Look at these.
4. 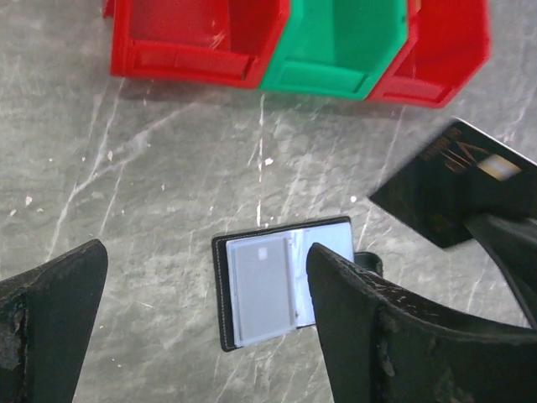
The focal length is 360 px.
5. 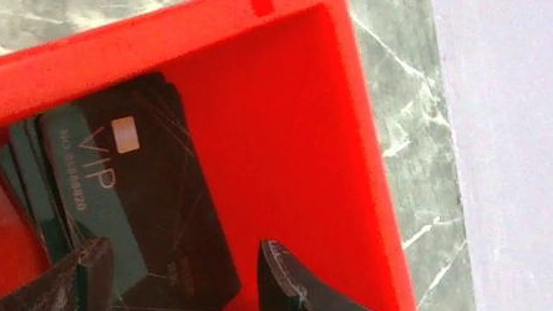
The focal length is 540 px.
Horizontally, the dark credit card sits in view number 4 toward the right.
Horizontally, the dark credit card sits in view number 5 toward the left.
